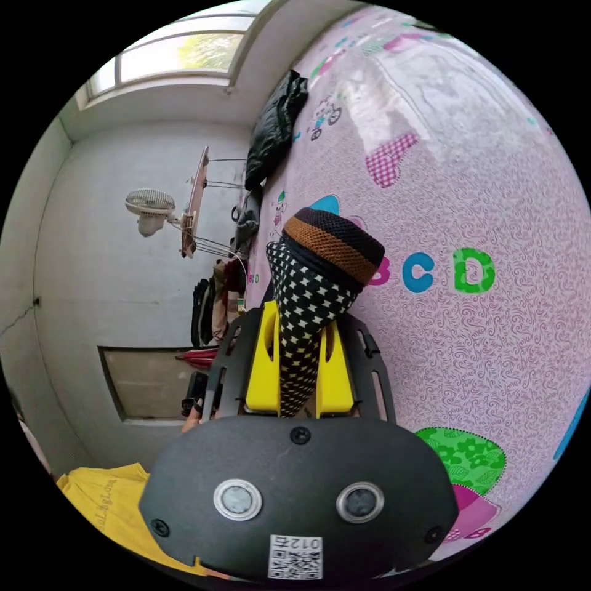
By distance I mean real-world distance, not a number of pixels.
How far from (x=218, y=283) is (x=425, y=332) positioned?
3.594ft

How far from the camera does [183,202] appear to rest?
129.3cm

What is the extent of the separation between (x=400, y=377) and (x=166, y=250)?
180.8 centimetres

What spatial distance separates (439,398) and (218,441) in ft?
0.687

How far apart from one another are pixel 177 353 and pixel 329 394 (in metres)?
1.824

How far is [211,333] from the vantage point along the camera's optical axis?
43.16 inches

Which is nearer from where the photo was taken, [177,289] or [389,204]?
[389,204]

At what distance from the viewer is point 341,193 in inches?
11.34

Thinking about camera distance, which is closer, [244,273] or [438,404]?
[438,404]

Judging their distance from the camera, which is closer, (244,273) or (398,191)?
(398,191)

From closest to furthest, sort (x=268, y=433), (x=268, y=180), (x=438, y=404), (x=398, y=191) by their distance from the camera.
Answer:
(x=268, y=433)
(x=438, y=404)
(x=398, y=191)
(x=268, y=180)

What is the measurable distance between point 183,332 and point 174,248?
781mm

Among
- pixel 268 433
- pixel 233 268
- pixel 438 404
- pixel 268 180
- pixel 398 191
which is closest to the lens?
pixel 268 433

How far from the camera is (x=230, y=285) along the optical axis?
1.022 metres

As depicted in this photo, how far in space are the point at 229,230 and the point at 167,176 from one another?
0.935 m

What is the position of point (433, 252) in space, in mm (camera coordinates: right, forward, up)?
(149, 154, 56)

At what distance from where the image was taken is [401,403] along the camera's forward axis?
0.171 metres

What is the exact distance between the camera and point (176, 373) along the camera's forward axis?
137.9 cm

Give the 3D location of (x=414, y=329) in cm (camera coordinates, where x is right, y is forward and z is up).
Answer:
(13.3, 17.3, -3.1)

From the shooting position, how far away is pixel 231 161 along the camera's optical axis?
1.412 metres

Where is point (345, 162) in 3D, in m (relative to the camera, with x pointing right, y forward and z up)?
(0.093, 0.274, 0.279)

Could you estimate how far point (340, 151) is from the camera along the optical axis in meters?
0.282

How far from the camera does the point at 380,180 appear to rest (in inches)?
8.24
